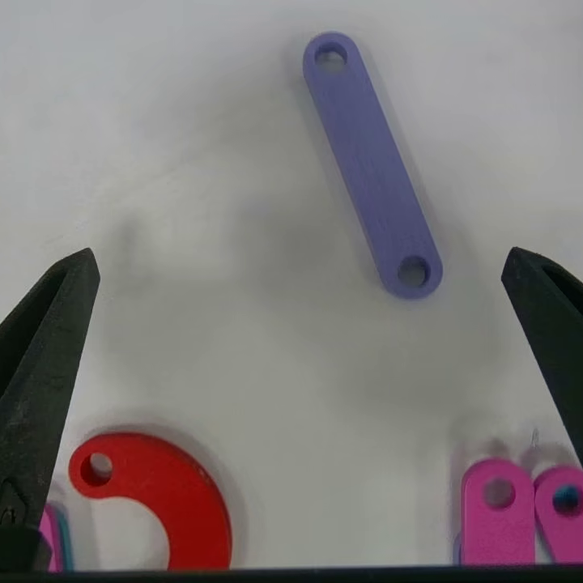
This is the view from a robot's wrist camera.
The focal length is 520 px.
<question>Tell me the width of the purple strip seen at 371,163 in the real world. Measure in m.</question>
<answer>0.019 m or so.</answer>
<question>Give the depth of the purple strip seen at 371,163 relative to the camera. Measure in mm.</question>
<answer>Maybe 161 mm.</answer>
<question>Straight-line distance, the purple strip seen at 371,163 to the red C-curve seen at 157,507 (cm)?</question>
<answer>~12.3 cm</answer>
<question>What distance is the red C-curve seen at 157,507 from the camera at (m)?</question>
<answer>About 0.158 m.</answer>
